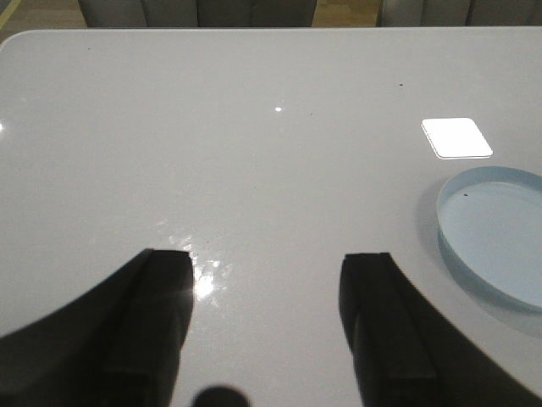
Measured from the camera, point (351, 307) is 0.10 m away.
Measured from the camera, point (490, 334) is 0.38 m away.
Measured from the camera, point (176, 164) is 0.52 m away.
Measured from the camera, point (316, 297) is 0.40 m away.
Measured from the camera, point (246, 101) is 0.62 m away.
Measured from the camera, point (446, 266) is 0.43 m away.
